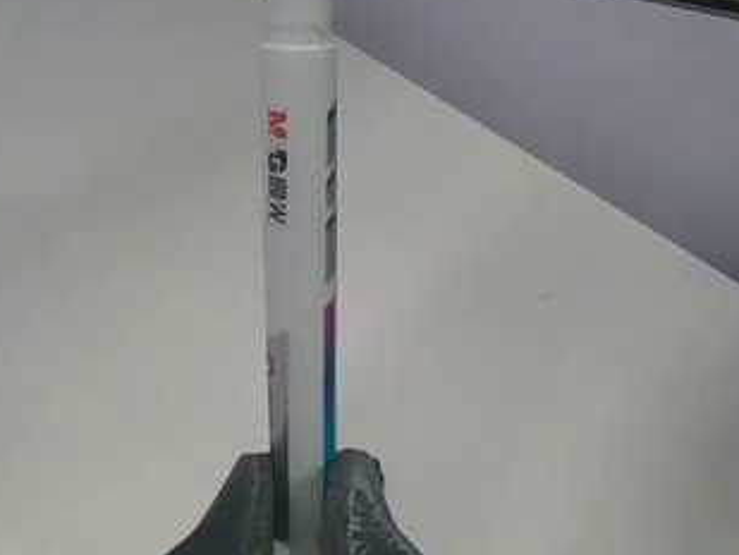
Where along the depth axis is the surface at x=558, y=453, counting from the camera? Round it. -> That's 48 cm.
How far off is the surface at x=84, y=142 from whoever took this picture? Round it. -> Approximately 53 cm.
Would the surface at x=429, y=214 be more than 100 cm from the camera in this shot? Write 1 for yes and 0 for no. -> 0
What depth does the camera see the surface at x=127, y=300 at? Round it. -> 46 cm or so.
What's the distance from my viewpoint to the surface at x=699, y=405? Round it. -> Depth: 55 cm.
How much distance separates the camera from the surface at x=467, y=278? Round it. -> Maybe 56 cm.
How far is it from the surface at x=467, y=278 over to the surface at x=558, y=453? Round it. -> My estimate is 13 cm.
